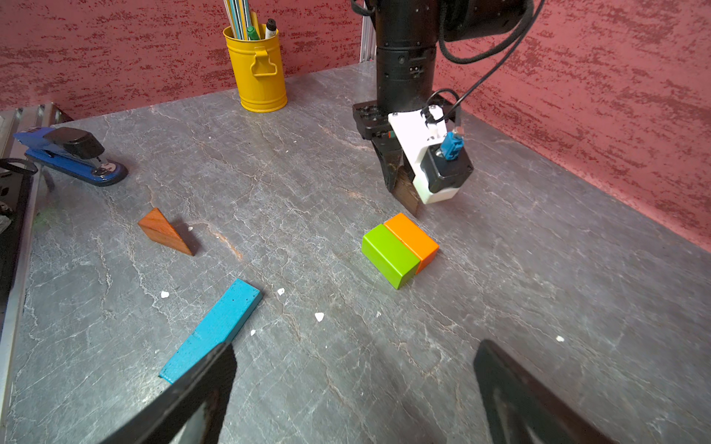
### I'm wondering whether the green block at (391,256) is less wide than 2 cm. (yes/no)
No

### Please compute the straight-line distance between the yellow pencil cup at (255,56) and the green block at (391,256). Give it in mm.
383

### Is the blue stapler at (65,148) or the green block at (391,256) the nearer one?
green block

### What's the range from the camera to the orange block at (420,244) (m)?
0.275

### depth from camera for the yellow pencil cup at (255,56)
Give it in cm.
41.5

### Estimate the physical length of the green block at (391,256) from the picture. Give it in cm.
6.3

